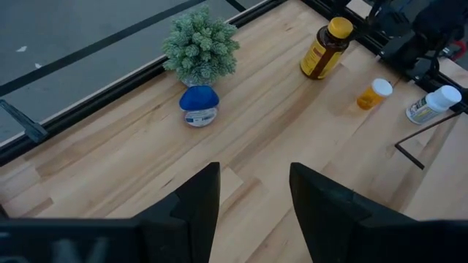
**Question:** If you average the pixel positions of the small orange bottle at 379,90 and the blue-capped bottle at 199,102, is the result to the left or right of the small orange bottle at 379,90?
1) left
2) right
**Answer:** 1) left

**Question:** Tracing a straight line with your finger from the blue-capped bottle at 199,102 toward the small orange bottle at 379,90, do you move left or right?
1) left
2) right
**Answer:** 2) right

